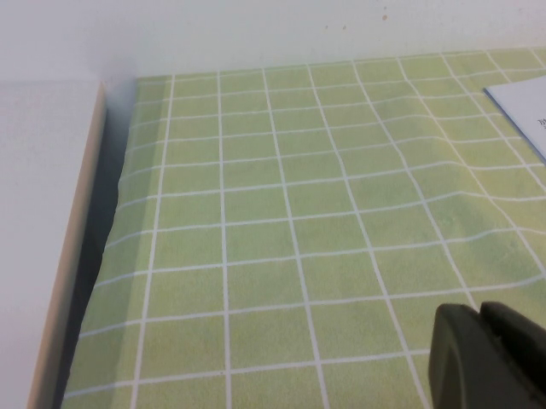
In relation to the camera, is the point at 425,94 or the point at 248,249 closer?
the point at 248,249

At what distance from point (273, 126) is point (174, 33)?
166 mm

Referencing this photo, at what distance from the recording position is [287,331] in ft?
1.008

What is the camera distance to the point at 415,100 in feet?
1.691

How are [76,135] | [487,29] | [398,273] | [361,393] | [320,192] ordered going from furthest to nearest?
[487,29] → [76,135] → [320,192] → [398,273] → [361,393]

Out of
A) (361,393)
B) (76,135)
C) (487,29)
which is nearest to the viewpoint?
(361,393)

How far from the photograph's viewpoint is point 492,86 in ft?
1.742

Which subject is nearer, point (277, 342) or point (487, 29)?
point (277, 342)

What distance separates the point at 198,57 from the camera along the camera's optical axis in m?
0.577

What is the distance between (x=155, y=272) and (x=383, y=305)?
0.151 metres

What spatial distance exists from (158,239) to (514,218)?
0.256m

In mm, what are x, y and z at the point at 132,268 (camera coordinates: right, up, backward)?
(-94, -39, -352)

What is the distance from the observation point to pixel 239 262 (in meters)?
0.352

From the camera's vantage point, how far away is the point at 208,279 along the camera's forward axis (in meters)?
0.341

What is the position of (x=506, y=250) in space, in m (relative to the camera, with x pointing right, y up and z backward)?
(0.159, -0.026, -0.349)

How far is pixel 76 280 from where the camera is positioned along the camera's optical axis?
0.395 m

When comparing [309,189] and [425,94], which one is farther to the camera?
[425,94]

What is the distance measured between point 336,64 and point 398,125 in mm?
147

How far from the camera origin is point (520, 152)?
0.438 m

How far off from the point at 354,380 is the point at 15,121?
431 mm

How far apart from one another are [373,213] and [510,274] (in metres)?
0.101

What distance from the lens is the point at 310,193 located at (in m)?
0.408

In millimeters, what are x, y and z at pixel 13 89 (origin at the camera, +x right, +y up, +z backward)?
(-286, 136, -579)
